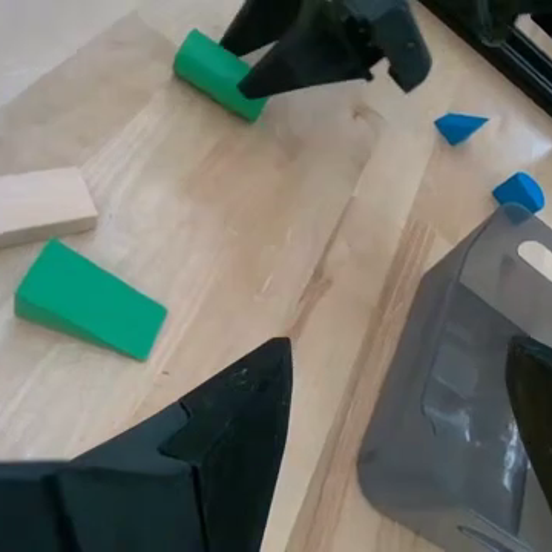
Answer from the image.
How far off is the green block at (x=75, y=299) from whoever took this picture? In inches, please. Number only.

8.6

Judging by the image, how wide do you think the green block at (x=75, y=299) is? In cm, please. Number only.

3.2

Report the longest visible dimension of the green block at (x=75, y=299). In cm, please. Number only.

6.3

